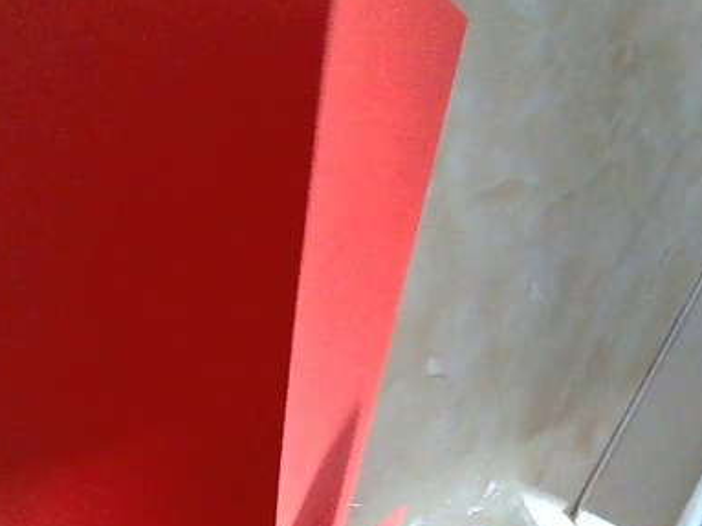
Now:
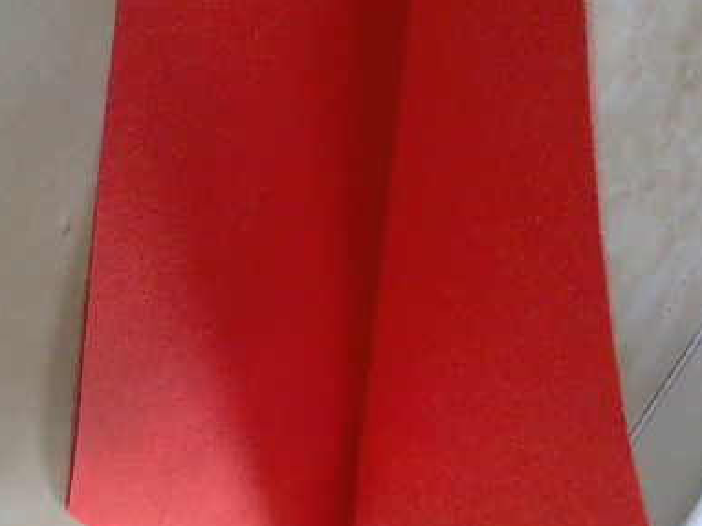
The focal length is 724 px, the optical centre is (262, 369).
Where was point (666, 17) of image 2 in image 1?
[586, 9]
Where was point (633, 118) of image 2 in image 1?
[565, 120]
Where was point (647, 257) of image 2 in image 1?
[611, 249]
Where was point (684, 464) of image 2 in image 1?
[681, 446]
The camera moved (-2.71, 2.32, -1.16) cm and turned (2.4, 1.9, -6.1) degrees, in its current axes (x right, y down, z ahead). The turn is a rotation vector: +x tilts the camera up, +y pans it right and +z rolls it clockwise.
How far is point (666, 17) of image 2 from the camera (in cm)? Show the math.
Same point in image 1: (586, 9)
Lens distortion: small
With the camera's turn undone = (586, 9) rotated by (-2.4, -1.9, 6.1) degrees = (585, 85)
Disparity in x = 585 - 666 = -81 px
Pixels from centre = 585 - 262 = 323 px
Depth = (focal length · move right - pixels from centre · move ahead) / disparity = (724 · (-2.71) - 323 · (-1.16)) / (-81) = (-1962.04 - (-374.68)) / (-81) = -1587.36 / (-81) = 19.6 cm
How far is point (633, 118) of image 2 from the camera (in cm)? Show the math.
Same point in image 1: (565, 120)
Lens distortion: small
With the camera's turn undone = (565, 120) rotated by (-2.4, -1.9, 6.1) degrees = (556, 188)
Disparity in x = 556 - 633 = -77 px
Pixels from centre = 556 - 262 = 294 px
Depth = (focal length · move right - pixels from centre · move ahead) / disparity = (724 · (-2.71) - 294 · (-1.16)) / (-77) = (-1962.04 - (-341.04)) / (-77) = -1621 / (-77) = 21.1 cm
